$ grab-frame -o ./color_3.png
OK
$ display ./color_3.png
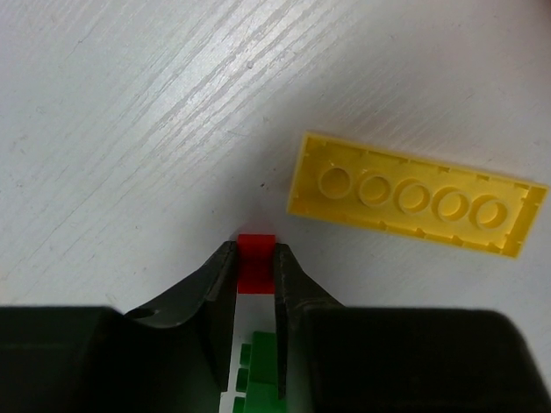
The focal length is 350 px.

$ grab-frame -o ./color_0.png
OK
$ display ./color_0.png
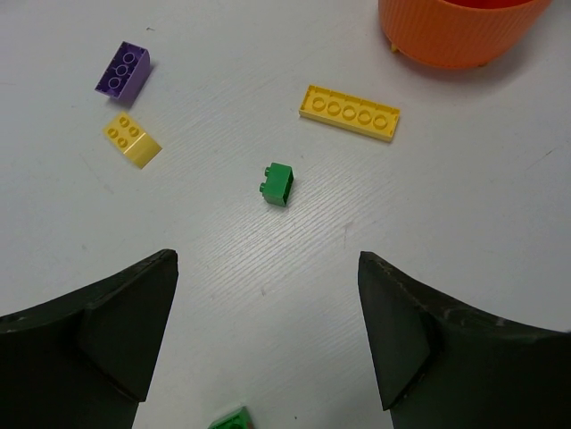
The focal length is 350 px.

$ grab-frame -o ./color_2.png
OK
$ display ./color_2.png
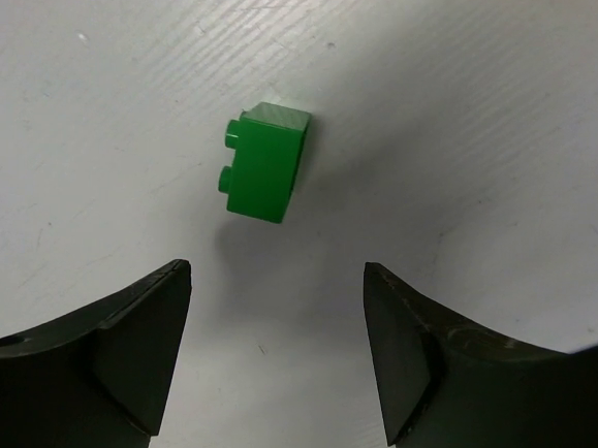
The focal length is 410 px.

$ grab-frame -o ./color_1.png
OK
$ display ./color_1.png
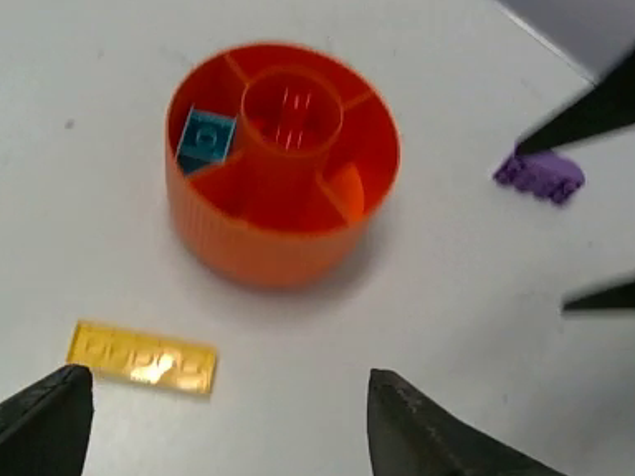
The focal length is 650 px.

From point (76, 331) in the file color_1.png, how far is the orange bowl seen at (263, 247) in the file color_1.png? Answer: I'd say 13.8cm.
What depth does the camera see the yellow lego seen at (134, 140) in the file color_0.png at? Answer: The depth is 35.5cm.
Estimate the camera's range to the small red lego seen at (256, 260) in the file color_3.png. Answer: 14.5cm from the camera.
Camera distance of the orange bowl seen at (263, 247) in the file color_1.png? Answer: Somewhere near 39.2cm.
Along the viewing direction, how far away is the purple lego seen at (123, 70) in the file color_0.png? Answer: It's 37.9cm away.
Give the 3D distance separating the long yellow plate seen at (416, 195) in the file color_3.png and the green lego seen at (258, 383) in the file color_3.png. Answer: Approximately 9.8cm.
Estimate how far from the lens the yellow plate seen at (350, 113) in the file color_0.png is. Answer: Roughly 35.1cm.
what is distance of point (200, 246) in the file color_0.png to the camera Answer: Close to 34.5cm.
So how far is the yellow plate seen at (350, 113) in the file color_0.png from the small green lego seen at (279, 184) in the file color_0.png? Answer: I get 10.9cm.
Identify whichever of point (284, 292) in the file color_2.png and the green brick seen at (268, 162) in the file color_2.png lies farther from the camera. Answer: I think point (284, 292) in the file color_2.png.
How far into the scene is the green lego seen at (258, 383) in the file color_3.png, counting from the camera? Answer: 13.6cm.
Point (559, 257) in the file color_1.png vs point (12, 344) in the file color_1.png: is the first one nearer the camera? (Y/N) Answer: N
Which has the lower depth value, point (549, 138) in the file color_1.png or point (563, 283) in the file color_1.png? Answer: It looks like point (549, 138) in the file color_1.png is nearer.
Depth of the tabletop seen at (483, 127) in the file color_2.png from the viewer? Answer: Approximately 14.3cm.
